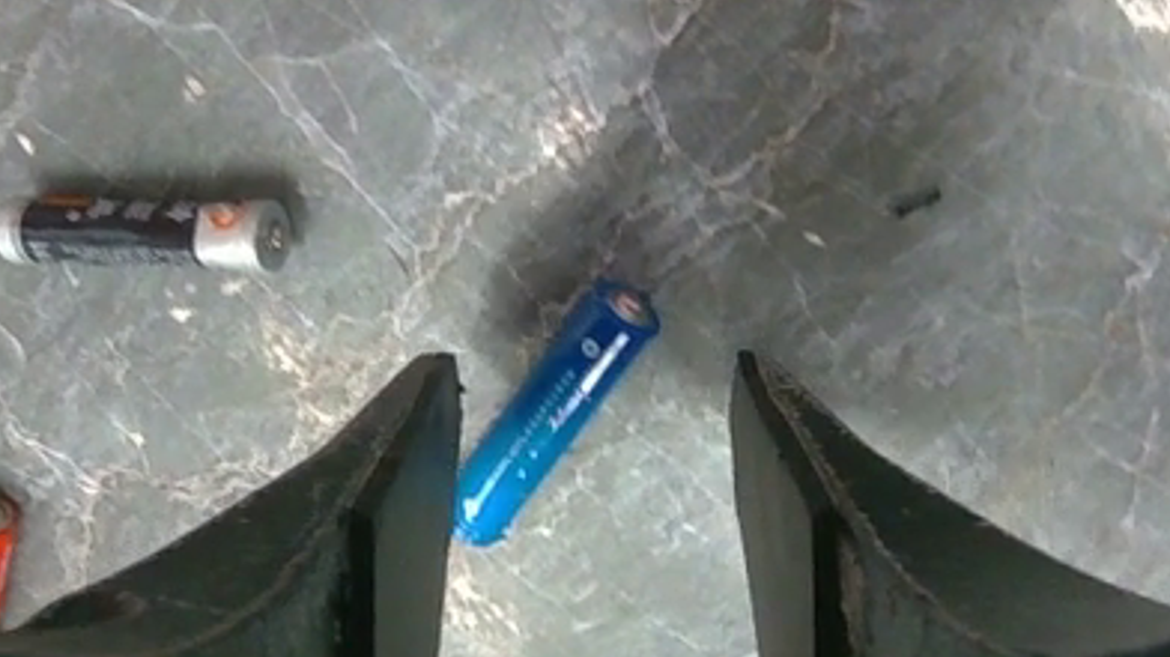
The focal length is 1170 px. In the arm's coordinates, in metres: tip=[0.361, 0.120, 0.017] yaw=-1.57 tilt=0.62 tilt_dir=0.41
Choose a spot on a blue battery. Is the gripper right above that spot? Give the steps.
Blue battery: pixel (610, 324)
Going straight down, the gripper lands at: (592, 386)
Error right in the image ≈ 0.002 m
Error up in the image ≈ 0.009 m
Image right, in the arm's axes = (cos(yaw), sin(yaw)) = (cos(-1.57), sin(-1.57)) = (0.001, -1.000)
Image up, in the arm's axes = (-sin(yaw), cos(yaw)) = (1.000, 0.001)
Move = error right × image right + error up × image up = 0.002 × (0.001, -1.000) + 0.009 × (1.000, 0.001) = (0.009, -0.002) m
Goal = tip + move = (0.361, 0.120) + (0.009, -0.002) = (0.370, 0.118) m
Distance to move = √(0.009² + (-0.002)²) = 0.009 m
Lined up (within 0.02 m)? 0.009 < 0.02, so yes
